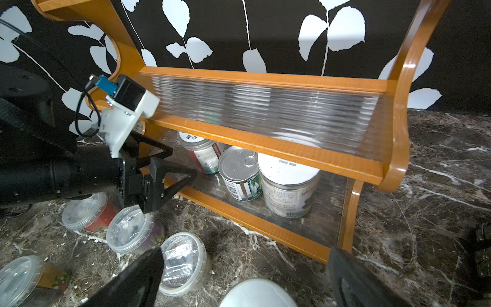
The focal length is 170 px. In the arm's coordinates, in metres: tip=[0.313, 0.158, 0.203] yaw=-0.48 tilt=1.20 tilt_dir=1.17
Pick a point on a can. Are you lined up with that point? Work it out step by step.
Can: pixel (237, 163)
Where the gripper would land if it went straight down: (261, 284)
Gap right in the image: about -0.032 m
Gap up in the image: about 0.158 m
Image right, in the arm's axes = (cos(yaw), sin(yaw)) = (cos(-0.48), sin(-0.48)) = (0.887, -0.462)
Image up, in the arm's axes = (-sin(yaw), cos(yaw)) = (0.462, 0.887)
Move = gap right * image right + gap up * image up = -0.032 * (0.887, -0.462) + 0.158 * (0.462, 0.887) = (0.045, 0.155) m
Target = tip + move = (0.313, 0.158) + (0.045, 0.155) = (0.358, 0.313) m
Length of the move = sqrt(0.045^2 + 0.155^2) = 0.161 m
Lined up (within 0.02 m)? 0.161 >= 0.02, so no
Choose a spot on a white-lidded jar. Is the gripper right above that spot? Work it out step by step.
White-lidded jar: pixel (186, 274)
Where the gripper would land if it went straight down: (261, 284)
Gap right in the image: about -0.099 m
Gap up in the image: about 0.017 m
Image right, in the arm's axes = (cos(yaw), sin(yaw)) = (cos(-0.48), sin(-0.48)) = (0.887, -0.462)
Image up, in the arm's axes = (-sin(yaw), cos(yaw)) = (0.462, 0.887)
Move = gap right * image right + gap up * image up = -0.099 * (0.887, -0.462) + 0.017 * (0.462, 0.887) = (-0.080, 0.061) m
Target = tip + move = (0.313, 0.158) + (-0.080, 0.061) = (0.233, 0.219) m
Length of the move = sqrt((-0.080)^2 + 0.061^2) = 0.101 m
Lined up (within 0.02 m)? 0.101 >= 0.02, so no
